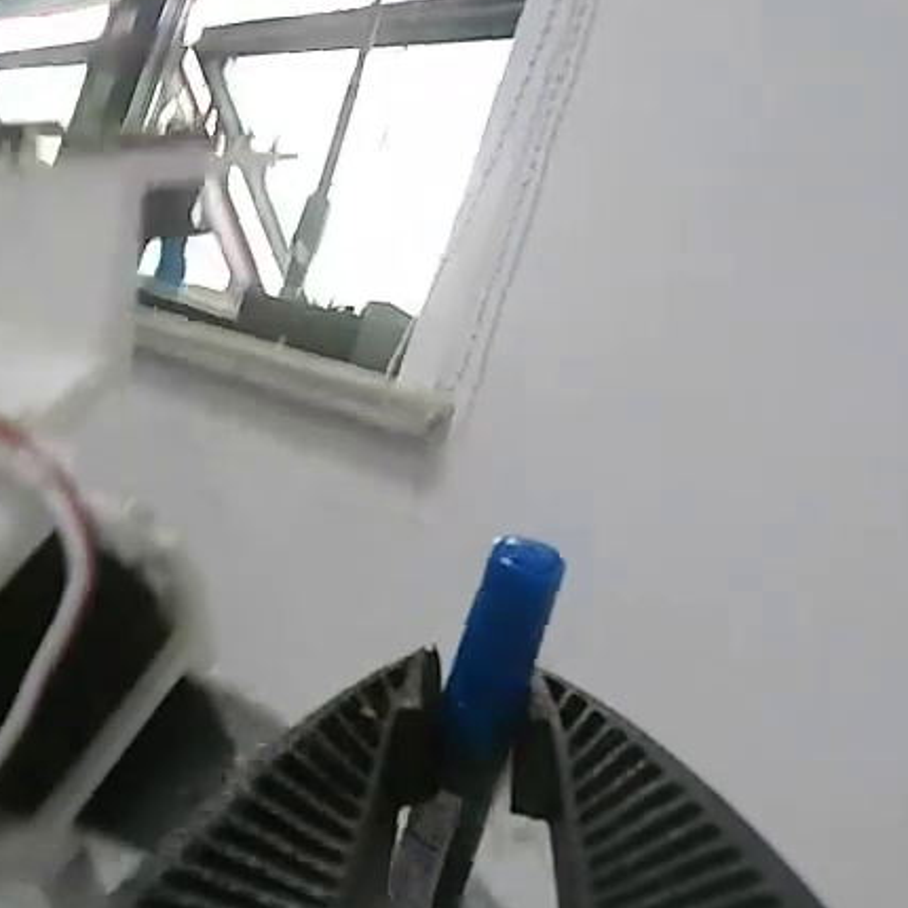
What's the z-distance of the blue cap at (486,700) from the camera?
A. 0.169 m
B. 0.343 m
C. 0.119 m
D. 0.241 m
C
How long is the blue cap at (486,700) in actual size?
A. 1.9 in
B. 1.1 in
B
